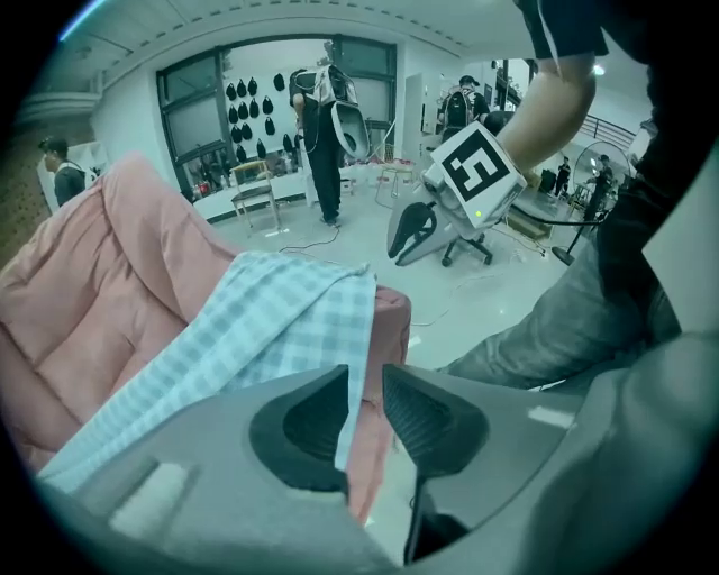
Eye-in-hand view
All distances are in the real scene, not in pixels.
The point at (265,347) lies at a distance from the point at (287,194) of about 103.5 inches.
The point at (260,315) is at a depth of 5.9 inches.
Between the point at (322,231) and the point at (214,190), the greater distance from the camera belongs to the point at (214,190).
